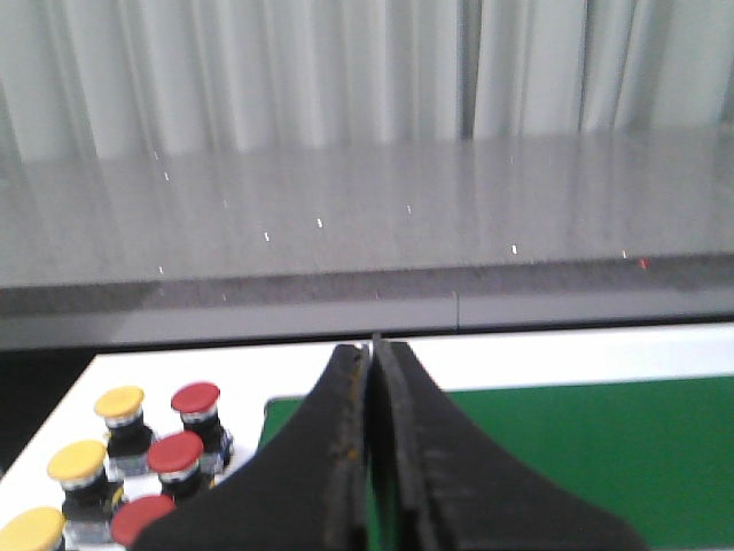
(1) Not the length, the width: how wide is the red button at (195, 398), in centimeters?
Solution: 3.6
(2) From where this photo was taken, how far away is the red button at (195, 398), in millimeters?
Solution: 445
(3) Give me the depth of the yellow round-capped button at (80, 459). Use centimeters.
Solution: 39.2
